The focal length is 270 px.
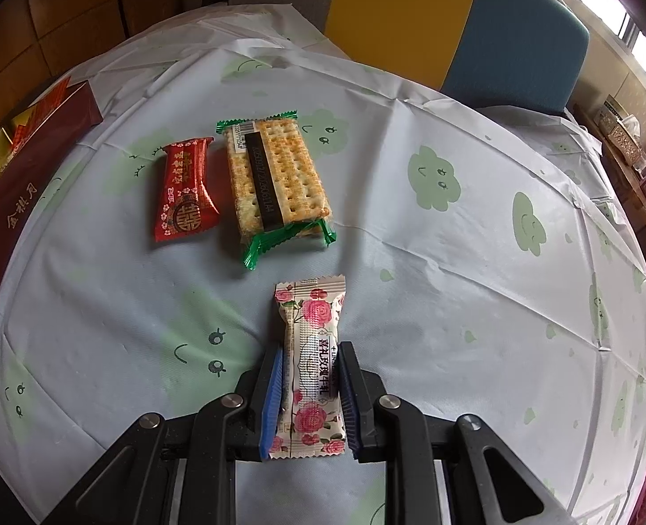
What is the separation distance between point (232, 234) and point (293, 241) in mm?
33

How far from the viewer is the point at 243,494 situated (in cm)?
8.4

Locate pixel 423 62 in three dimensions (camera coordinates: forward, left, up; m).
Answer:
(0.577, -0.287, 0.561)

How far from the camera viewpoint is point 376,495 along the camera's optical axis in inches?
3.54

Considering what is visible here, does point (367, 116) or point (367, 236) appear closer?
point (367, 236)

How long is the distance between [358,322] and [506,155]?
244mm

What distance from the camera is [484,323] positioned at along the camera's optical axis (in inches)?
5.46

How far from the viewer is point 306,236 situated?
5.76 inches

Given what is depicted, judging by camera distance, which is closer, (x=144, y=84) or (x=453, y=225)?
(x=453, y=225)

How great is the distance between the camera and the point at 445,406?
4.52 inches

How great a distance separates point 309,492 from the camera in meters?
0.09

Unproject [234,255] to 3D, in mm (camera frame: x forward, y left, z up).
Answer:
(135, 45, 4)

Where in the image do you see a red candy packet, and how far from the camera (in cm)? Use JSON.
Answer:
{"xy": [185, 188], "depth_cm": 13.2}

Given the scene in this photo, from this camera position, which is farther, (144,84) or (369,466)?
(144,84)

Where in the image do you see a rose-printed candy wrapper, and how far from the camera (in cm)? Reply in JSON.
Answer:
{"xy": [312, 366], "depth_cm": 10.8}

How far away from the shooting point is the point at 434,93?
0.824 ft

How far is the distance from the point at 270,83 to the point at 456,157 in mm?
180

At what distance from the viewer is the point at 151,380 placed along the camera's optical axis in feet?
0.33

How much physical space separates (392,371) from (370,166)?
130 millimetres
